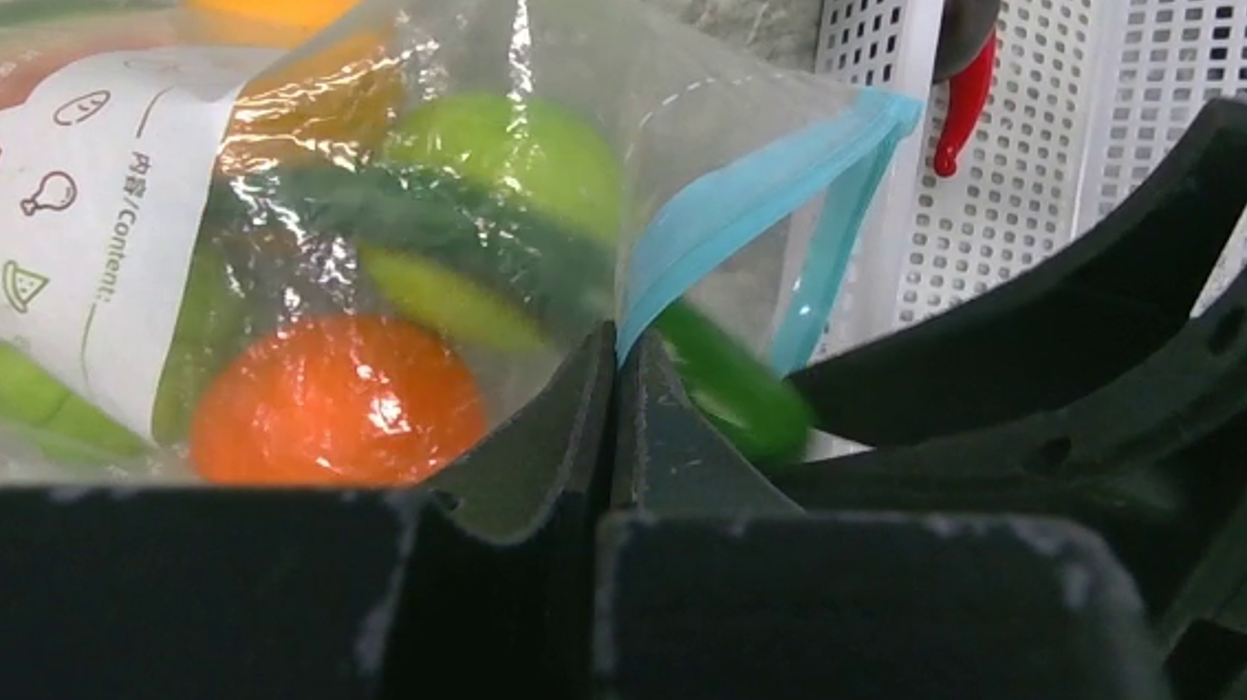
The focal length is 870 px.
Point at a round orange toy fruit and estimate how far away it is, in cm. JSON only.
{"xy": [360, 401], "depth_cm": 19.6}
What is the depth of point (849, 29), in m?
0.344
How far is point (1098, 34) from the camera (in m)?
0.468
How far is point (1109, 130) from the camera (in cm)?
46.4
